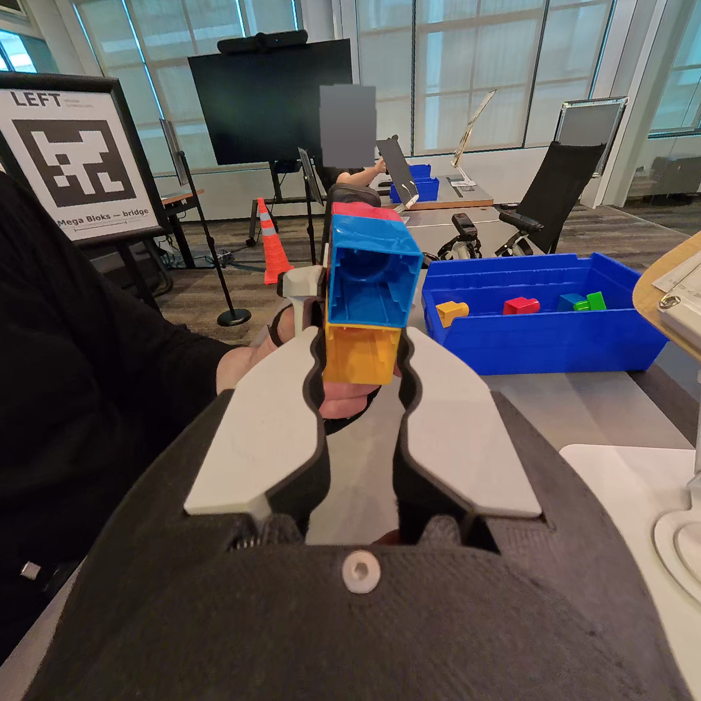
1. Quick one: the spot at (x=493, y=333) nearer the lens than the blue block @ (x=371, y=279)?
nope
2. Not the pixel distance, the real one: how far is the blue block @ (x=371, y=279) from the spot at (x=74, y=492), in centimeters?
~33.6 cm
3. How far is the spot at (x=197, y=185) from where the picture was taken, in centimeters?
~507.5 cm
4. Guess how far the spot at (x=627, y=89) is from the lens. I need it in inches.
~143.3 in
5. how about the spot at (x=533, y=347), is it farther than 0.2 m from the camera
yep
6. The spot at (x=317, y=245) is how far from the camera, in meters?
~3.900 m
